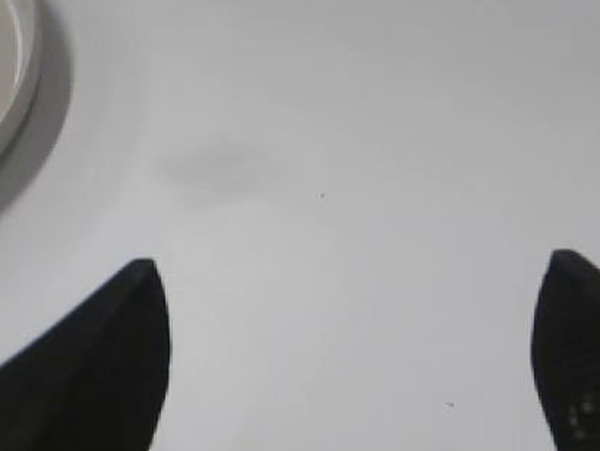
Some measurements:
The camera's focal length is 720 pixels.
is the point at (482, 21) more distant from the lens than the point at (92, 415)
yep
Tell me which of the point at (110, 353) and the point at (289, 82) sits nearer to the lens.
the point at (110, 353)
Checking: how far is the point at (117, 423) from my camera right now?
10 centimetres
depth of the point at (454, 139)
35 centimetres
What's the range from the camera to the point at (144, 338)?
11 centimetres
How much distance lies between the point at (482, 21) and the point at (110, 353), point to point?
33 centimetres
